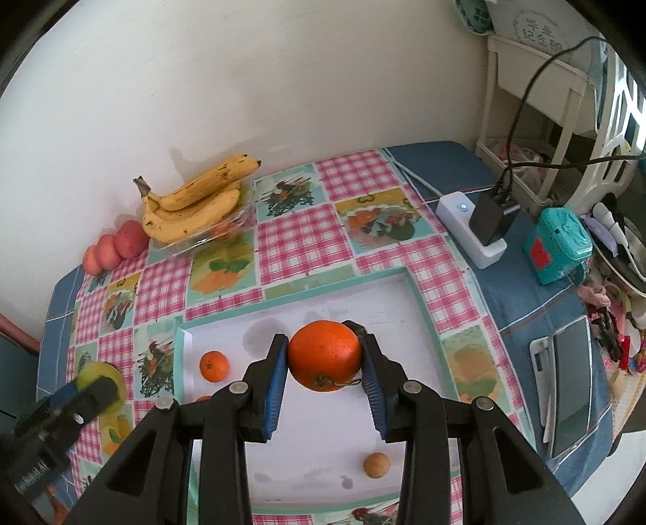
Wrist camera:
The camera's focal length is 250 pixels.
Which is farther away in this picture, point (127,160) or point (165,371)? Point (127,160)
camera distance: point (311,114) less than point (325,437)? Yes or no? No
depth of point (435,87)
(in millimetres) Roughly 337 mm
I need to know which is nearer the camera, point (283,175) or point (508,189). Point (508,189)
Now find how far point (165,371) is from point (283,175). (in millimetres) Roughly 383 mm
